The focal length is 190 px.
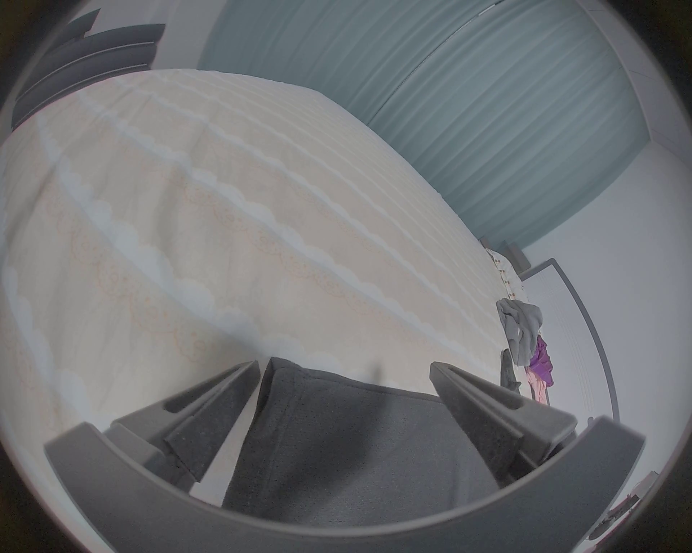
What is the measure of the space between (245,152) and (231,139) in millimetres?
28

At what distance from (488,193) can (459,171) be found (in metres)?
0.311

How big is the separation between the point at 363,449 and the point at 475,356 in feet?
0.799

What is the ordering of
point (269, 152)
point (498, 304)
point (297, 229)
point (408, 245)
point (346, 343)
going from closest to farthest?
point (346, 343) → point (297, 229) → point (269, 152) → point (408, 245) → point (498, 304)

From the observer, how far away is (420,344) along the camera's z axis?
16.9 cm

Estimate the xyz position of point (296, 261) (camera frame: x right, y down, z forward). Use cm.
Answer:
(-3.4, -1.1, 13.1)

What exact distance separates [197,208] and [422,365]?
0.220m

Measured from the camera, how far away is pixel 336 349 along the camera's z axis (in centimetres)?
11.6

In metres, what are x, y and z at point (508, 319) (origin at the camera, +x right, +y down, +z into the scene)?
(0.501, 0.132, 0.454)

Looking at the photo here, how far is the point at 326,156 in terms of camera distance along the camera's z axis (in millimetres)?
257

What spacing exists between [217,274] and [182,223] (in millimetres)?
42

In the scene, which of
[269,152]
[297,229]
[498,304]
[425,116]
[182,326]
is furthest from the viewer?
[425,116]

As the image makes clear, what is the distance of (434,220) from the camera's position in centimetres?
46.5

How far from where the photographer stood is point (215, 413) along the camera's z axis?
51mm

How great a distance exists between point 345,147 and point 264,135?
212 mm

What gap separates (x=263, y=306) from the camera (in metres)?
0.101

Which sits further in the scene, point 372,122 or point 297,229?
point 372,122

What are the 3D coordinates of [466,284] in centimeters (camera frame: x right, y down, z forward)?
(27.1, 1.7, 37.3)

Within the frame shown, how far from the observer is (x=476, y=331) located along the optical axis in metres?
0.286

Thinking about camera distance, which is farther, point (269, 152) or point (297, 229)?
point (269, 152)

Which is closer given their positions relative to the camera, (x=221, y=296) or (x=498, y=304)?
(x=221, y=296)

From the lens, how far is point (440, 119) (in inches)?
35.87

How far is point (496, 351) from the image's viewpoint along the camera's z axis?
319 mm
